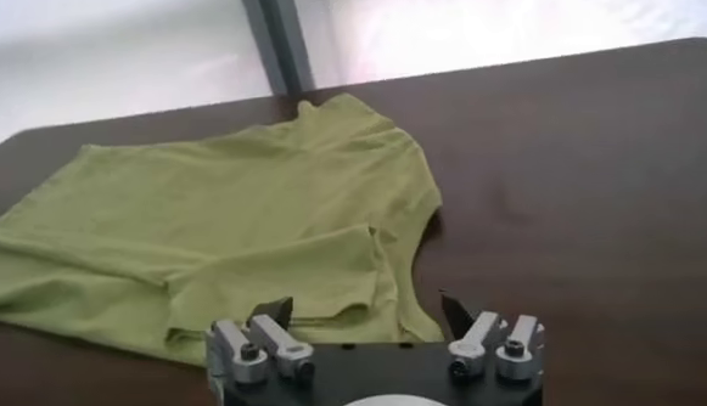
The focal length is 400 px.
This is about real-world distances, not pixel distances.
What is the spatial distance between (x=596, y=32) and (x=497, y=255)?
0.631 m

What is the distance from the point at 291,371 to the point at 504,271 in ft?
0.671

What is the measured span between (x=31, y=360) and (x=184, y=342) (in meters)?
0.139

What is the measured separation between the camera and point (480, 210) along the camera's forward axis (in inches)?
13.98

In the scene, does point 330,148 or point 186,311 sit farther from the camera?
point 330,148

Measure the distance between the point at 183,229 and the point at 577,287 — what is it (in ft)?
1.197

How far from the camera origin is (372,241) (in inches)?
13.42

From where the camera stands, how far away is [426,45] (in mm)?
783

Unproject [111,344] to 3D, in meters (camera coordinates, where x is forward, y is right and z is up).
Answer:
(0.316, -0.195, -0.114)

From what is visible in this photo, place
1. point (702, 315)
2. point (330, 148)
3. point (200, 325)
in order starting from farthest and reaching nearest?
1. point (330, 148)
2. point (200, 325)
3. point (702, 315)

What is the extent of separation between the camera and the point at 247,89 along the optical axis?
0.878 meters

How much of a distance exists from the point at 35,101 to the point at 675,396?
48.56 inches

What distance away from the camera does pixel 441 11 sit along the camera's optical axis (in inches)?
29.27

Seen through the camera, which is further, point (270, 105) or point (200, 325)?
point (270, 105)

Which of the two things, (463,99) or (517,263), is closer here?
(517,263)

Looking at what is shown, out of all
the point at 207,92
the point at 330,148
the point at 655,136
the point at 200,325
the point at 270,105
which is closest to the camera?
the point at 200,325

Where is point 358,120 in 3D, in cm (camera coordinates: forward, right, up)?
(54.2, 0.6, 11.0)

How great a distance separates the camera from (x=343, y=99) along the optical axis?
605 mm

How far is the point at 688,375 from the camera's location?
8.58 inches

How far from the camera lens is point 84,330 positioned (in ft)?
1.082

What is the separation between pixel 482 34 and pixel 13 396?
0.821 meters

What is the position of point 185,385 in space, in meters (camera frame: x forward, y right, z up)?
(0.274, -0.117, -0.127)

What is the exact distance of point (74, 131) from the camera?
761mm
